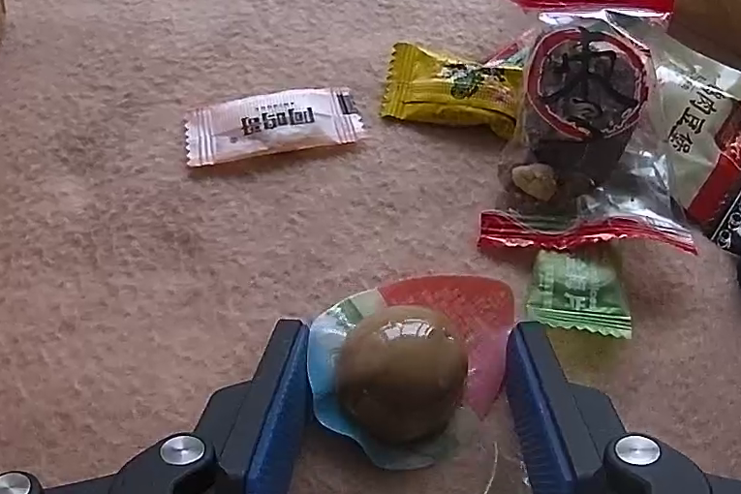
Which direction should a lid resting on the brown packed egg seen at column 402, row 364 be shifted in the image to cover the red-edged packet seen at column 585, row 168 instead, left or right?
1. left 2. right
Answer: 2. right
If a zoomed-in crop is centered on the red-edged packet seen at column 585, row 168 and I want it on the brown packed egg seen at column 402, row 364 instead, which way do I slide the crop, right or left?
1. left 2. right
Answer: 1. left
